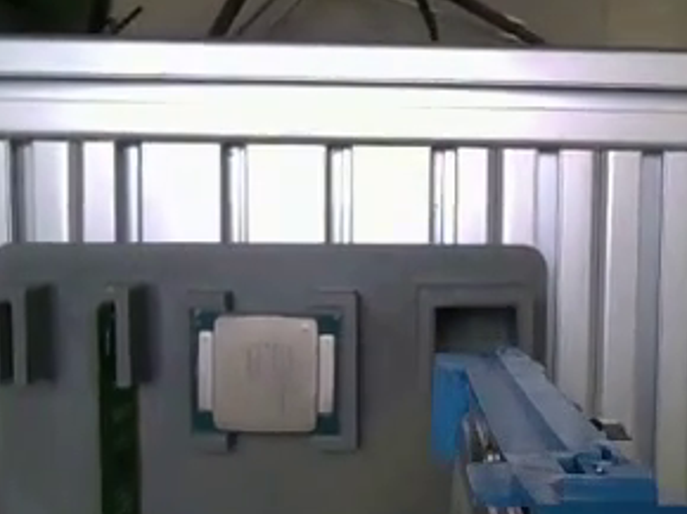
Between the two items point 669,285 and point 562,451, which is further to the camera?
point 669,285

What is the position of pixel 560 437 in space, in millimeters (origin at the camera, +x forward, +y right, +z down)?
(144, 35, 29)

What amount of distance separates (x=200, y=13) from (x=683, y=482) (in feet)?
3.28

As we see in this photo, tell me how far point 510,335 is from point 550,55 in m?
0.11

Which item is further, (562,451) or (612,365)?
(612,365)

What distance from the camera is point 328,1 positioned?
3.677 ft

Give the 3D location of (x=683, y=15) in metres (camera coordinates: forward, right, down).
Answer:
(1.143, 0.433, -0.309)

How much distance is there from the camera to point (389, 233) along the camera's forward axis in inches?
13.99

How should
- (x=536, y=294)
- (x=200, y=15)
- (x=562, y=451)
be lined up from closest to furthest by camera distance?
(x=562, y=451) < (x=536, y=294) < (x=200, y=15)

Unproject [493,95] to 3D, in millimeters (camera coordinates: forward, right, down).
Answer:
(352, 58, -61)

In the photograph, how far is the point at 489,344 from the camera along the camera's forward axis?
34.1 centimetres

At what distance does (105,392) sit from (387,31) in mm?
857

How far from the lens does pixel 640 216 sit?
0.35m

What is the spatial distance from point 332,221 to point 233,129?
5.1 cm

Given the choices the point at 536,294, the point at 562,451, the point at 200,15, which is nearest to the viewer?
the point at 562,451

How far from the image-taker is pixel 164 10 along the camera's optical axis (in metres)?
1.22

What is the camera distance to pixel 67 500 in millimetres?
364

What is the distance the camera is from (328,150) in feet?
1.18

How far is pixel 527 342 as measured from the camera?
0.33m

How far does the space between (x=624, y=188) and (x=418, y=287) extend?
88 mm

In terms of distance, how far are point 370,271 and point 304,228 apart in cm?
3.1

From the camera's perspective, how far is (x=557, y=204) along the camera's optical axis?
35.0 centimetres

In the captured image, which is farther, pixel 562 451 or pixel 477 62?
pixel 477 62
